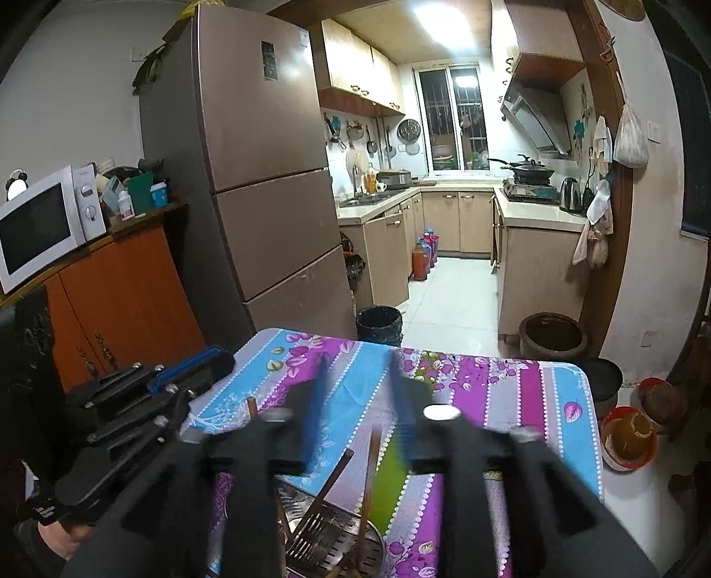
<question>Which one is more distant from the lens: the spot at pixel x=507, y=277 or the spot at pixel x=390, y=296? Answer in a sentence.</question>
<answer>Between the spot at pixel x=390, y=296 and the spot at pixel x=507, y=277, the one that lies farther from the camera is the spot at pixel x=390, y=296.</answer>
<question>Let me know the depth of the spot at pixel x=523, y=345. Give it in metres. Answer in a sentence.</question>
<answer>From the viewpoint of this photo, the spot at pixel x=523, y=345 is 1.16 metres away.</answer>
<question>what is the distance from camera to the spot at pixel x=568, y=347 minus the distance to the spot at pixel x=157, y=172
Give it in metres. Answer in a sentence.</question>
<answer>The difference in camera distance, the spot at pixel x=568, y=347 minus the spot at pixel x=157, y=172, is 0.38 metres.</answer>
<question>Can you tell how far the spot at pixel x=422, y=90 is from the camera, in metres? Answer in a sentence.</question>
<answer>Looking through the camera, the spot at pixel x=422, y=90 is about 2.65 metres away.</answer>
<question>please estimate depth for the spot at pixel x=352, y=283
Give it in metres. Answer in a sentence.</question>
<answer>The spot at pixel x=352, y=283 sits 1.82 metres from the camera.</answer>
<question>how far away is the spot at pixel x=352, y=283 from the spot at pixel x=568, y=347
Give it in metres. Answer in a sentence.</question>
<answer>The spot at pixel x=568, y=347 and the spot at pixel x=352, y=283 sit about 1.38 metres from each other.</answer>
